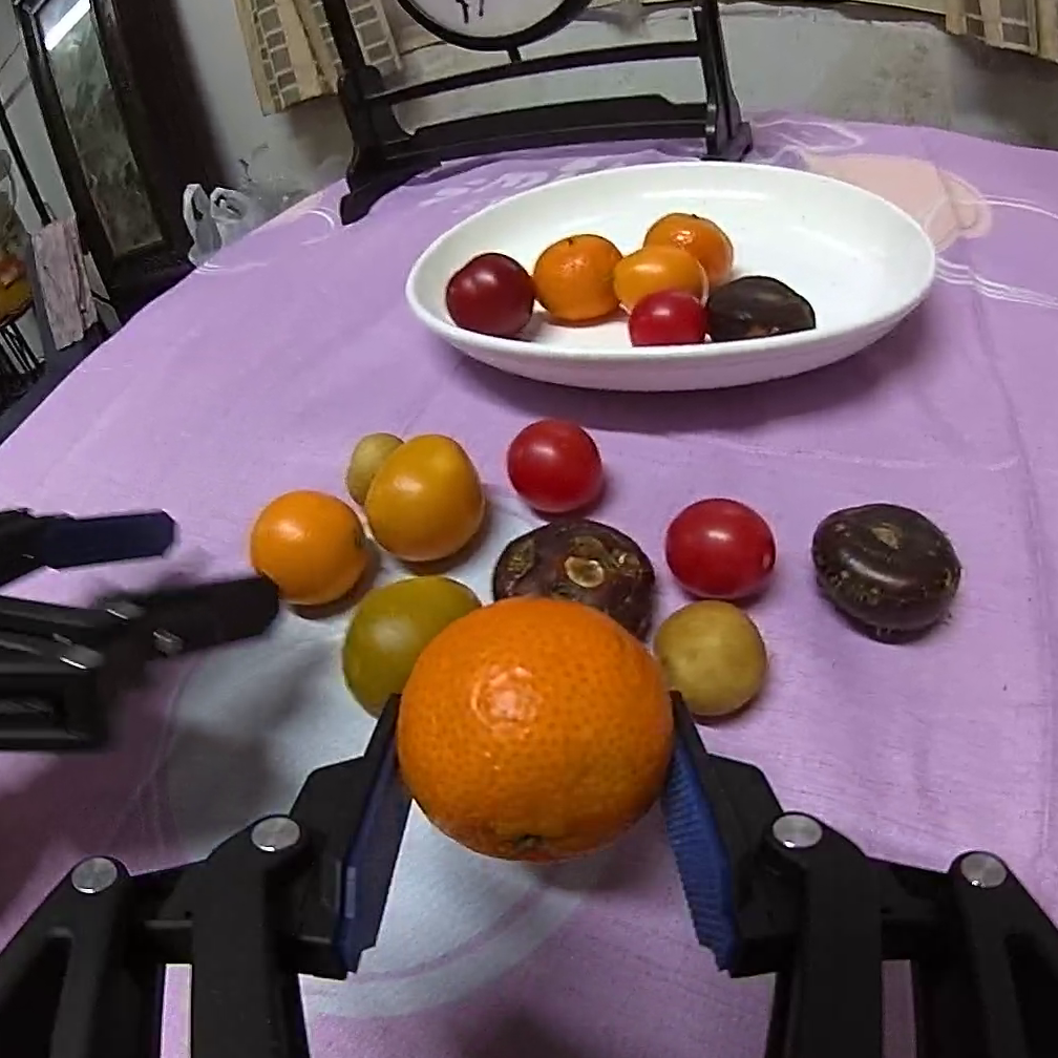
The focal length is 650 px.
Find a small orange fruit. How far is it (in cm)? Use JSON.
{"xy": [533, 731], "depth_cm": 8.5}
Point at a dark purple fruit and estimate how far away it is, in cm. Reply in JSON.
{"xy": [889, 569], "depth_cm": 14.6}
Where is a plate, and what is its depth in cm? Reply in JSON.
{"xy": [837, 242], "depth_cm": 29.4}
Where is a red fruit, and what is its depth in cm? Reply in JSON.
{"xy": [492, 295], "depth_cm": 25.4}
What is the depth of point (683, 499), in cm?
20.3
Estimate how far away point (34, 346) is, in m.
2.425
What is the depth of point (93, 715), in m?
0.098
